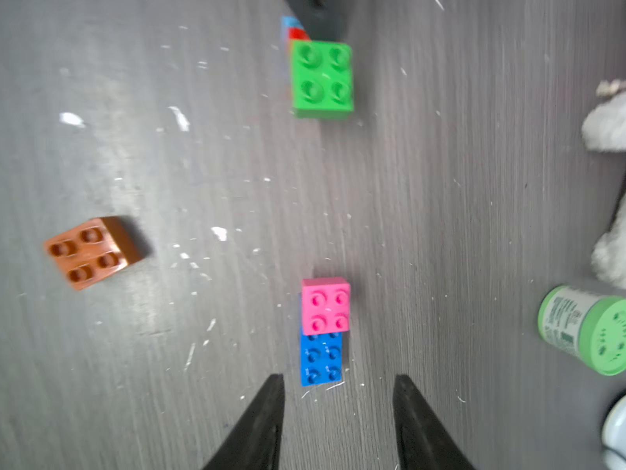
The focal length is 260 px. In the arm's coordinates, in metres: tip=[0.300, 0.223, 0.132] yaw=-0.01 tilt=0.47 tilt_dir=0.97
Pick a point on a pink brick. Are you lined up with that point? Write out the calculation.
Pink brick: pixel (326, 306)
Where the gripper would land: (316, 307)
Offset right in the image ≈ 0.006 m
Offset up in the image ≈ 0.000 m
Image right, in the arm's axes = (cos(yaw), sin(yaw)) = (cos(-0.01), sin(-0.01)) = (1.000, -0.010)
Image up, in the arm's axes = (-sin(yaw), cos(yaw)) = (0.010, 1.000)
Move = offset right × image right + offset up × image up = 0.006 × (1.000, -0.010) + 0.000 × (0.010, 1.000) = (0.006, 0.000) m
Goal = tip + move = (0.300, 0.223) + (0.006, 0.000) = (0.306, 0.223) m
Length of the move = √(0.006² + 0.000²) = 0.006 m
Lined up (within 0.02 m)? 0.006 < 0.02, so yes
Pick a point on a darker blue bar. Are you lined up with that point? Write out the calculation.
Darker blue bar: pixel (320, 357)
Where the gripper would land: (316, 307)
Offset right in the image ≈ 0.004 m
Offset up in the image ≈ -0.039 m
Image right, in the arm's axes = (cos(yaw), sin(yaw)) = (cos(-0.01), sin(-0.01)) = (1.000, -0.010)
Image up, in the arm's axes = (-sin(yaw), cos(yaw)) = (0.010, 1.000)
Move = offset right × image right + offset up × image up = 0.004 × (1.000, -0.010) + (-0.039) × (0.010, 1.000) = (0.004, -0.039) m
Goal = tip + move = (0.300, 0.223) + (0.004, -0.039) = (0.304, 0.184) m
Length of the move = √(0.004² + (-0.039)²) = 0.039 m
Lined up (within 0.02 m)? 0.039 ≥ 0.02, so no
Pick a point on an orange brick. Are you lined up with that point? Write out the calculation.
Orange brick: pixel (91, 252)
Where the gripper would land: (316, 307)
Offset right in the image ≈ -0.131 m
Offset up in the image ≈ 0.036 m
Image right, in the arm's axes = (cos(yaw), sin(yaw)) = (cos(-0.01), sin(-0.01)) = (1.000, -0.010)
Image up, in the arm's axes = (-sin(yaw), cos(yaw)) = (0.010, 1.000)
Move = offset right × image right + offset up × image up = -0.131 × (1.000, -0.010) + 0.036 × (0.010, 1.000) = (-0.131, 0.037) m
Goal = tip + move = (0.300, 0.223) + (-0.131, 0.037) = (0.169, 0.260) m
Length of the move = √((-0.131)² + 0.037²) = 0.136 m
Lined up (within 0.02 m)? 0.136 ≥ 0.02, so no
